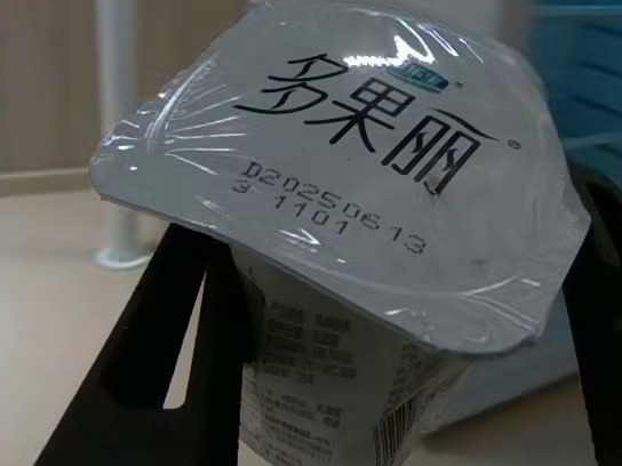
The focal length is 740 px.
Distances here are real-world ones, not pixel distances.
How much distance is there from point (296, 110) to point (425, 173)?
2.0cm

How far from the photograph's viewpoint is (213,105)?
106 mm

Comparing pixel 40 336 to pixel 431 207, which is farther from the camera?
pixel 40 336

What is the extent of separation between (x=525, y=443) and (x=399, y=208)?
0.571 m

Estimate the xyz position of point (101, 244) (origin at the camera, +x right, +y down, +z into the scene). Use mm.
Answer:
(-235, 13, 843)

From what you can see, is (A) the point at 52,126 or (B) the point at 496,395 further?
(A) the point at 52,126

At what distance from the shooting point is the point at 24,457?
549 millimetres

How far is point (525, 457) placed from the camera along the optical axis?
0.598m

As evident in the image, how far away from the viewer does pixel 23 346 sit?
66.4 centimetres

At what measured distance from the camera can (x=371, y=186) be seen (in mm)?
96

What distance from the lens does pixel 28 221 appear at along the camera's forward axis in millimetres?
878

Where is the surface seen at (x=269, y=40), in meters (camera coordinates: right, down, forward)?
(-0.006, -0.030, 0.114)

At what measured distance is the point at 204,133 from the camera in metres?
0.102

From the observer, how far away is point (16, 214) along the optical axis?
0.888 metres

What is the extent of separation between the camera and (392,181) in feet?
0.320

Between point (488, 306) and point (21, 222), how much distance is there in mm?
862

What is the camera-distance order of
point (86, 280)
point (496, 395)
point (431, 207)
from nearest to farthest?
1. point (431, 207)
2. point (496, 395)
3. point (86, 280)

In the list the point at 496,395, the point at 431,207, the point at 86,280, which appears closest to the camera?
the point at 431,207

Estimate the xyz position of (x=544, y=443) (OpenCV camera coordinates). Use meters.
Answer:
(0.196, 0.176, 0.614)

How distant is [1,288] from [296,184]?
0.718 metres

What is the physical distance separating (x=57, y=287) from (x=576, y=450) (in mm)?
515

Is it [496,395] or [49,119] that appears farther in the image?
[49,119]
